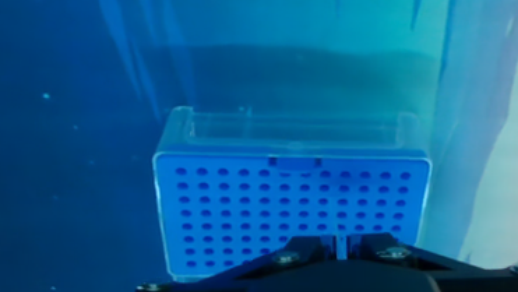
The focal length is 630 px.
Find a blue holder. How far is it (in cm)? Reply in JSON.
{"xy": [265, 180], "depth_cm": 28.3}
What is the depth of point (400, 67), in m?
0.29
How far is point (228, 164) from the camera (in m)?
0.28
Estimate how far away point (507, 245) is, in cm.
36.5
